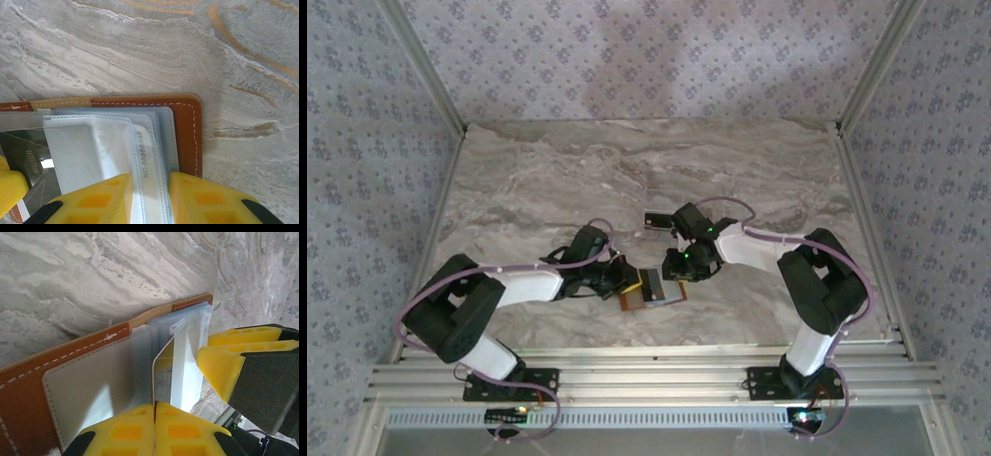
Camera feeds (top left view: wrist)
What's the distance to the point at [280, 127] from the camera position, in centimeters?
7.0 cm, roughly.

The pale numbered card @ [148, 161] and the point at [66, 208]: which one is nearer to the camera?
The point at [66, 208], it seems.

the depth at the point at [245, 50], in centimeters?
About 6.6 cm from the camera.

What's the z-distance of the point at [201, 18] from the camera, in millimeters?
Approximately 68 mm.

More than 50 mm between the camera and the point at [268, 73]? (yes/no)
yes

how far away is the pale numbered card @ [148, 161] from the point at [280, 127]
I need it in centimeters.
Roughly 5.5 cm.

